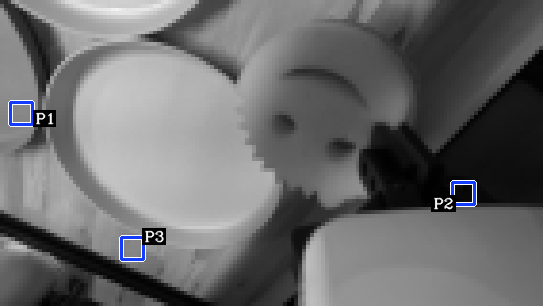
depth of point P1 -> 0.331 m
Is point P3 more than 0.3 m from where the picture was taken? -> yep
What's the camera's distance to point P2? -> 0.105 m
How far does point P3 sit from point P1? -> 0.227 m
